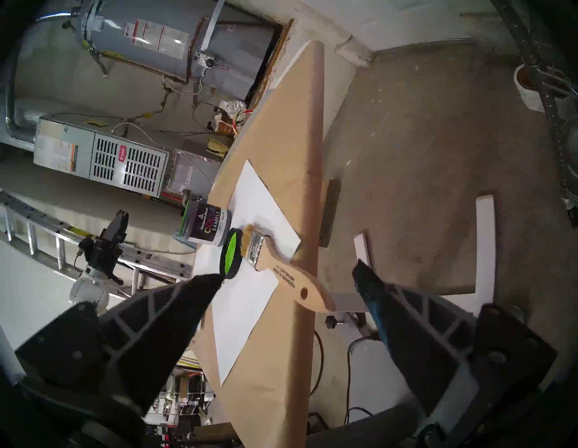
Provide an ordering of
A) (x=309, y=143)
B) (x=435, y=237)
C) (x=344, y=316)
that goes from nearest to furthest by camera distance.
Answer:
(x=309, y=143)
(x=435, y=237)
(x=344, y=316)

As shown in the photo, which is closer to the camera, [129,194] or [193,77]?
[193,77]

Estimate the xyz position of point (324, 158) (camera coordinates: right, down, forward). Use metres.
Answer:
(0.282, -0.448, 1.625)

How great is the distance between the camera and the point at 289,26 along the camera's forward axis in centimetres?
131.7

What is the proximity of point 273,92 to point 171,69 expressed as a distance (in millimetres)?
1631

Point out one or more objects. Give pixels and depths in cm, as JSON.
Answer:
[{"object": "brush", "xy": [281, 269], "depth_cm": 16.8}]

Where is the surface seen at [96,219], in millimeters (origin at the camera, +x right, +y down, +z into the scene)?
(-1412, 10, 1448)

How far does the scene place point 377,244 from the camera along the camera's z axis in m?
1.013

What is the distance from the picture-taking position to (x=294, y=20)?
1270 mm

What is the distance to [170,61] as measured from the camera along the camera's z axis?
137.0 centimetres

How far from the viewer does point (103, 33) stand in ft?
3.571

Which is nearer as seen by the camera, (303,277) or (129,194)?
(303,277)

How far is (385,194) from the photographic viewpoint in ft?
3.411

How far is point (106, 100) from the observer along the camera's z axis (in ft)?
5.541

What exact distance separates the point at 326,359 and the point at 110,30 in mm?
2462

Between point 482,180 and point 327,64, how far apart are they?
130.0 cm

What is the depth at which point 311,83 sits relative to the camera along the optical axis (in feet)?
0.781

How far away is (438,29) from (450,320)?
134.9 cm
